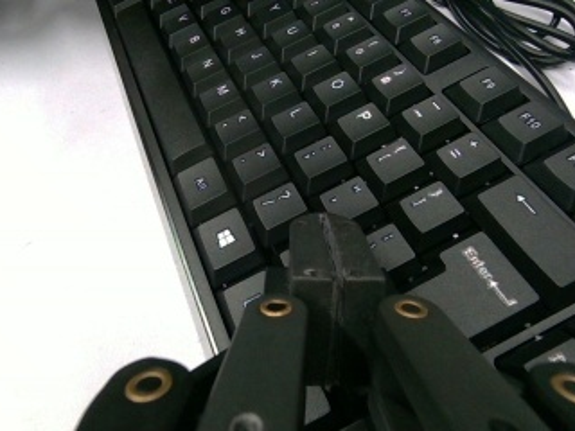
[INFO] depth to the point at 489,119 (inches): 5
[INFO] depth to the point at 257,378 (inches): 2
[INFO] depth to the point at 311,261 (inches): 3
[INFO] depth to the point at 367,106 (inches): 5
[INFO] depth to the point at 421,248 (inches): 4
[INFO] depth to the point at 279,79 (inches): 6
